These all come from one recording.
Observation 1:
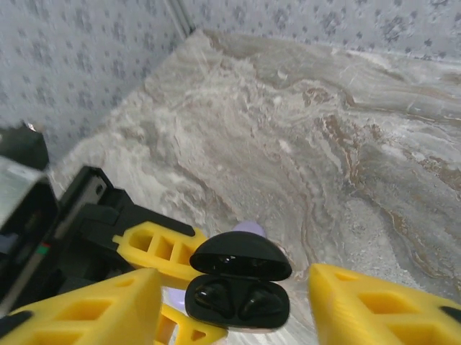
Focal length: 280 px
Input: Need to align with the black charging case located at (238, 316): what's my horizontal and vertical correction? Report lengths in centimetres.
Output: 0.2cm right; 3.7cm down
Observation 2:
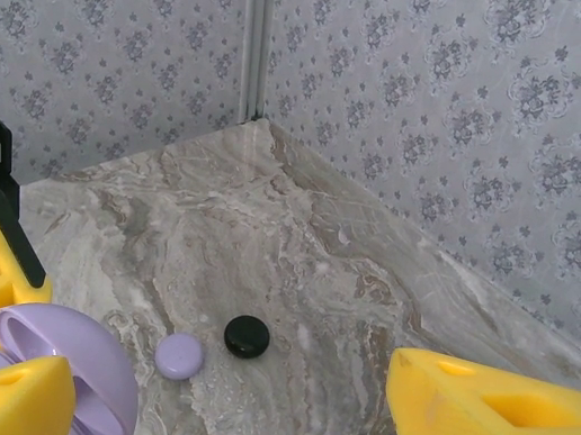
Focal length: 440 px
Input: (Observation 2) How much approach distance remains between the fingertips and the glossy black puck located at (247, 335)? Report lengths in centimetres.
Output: 29.6cm
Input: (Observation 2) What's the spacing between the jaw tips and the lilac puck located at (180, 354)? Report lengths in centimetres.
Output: 37.6cm
